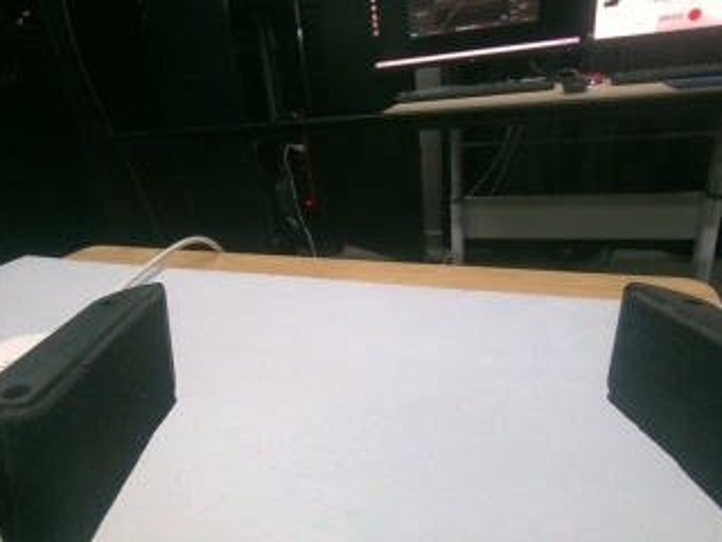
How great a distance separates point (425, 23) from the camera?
1.53 m

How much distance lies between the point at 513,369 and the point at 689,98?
838 millimetres

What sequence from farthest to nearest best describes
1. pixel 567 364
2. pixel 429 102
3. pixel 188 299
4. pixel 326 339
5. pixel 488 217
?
1. pixel 488 217
2. pixel 429 102
3. pixel 188 299
4. pixel 326 339
5. pixel 567 364

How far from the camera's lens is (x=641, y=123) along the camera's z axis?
1899 millimetres

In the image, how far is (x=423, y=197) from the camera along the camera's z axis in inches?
81.96

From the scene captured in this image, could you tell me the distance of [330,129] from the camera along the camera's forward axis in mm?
1112

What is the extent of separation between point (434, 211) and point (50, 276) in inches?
66.77

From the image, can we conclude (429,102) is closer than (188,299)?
No

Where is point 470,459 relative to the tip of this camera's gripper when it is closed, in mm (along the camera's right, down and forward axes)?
(55, 92, 151)

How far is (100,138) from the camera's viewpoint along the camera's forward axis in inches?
53.19

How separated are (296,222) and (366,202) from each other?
33.0cm

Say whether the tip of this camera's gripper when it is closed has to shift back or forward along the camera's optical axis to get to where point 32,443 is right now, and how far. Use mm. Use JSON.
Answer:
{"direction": "back", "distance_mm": 58}

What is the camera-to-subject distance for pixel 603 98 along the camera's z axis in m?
0.95

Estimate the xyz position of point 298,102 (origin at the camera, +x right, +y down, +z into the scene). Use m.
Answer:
(-0.273, -0.735, 2.130)

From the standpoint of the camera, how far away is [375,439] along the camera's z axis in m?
0.28

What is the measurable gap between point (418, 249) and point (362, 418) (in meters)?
1.83

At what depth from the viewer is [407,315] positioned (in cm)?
41.3

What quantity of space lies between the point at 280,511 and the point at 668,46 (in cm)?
200.4

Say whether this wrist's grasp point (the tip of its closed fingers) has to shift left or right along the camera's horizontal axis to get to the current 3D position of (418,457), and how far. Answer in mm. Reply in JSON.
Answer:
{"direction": "right", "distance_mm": 28}

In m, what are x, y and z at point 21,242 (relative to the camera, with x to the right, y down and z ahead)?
(-0.870, -0.072, 1.204)

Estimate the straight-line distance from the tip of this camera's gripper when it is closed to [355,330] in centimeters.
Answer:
28.7

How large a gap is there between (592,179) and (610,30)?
2.431 ft

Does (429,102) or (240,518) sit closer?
(240,518)

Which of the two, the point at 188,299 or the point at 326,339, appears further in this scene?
the point at 188,299

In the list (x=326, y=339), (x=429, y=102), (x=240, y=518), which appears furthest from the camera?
(x=429, y=102)

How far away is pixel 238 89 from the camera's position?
5.103ft

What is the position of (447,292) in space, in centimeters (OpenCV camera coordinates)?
(7.7, 1.9, 44.4)
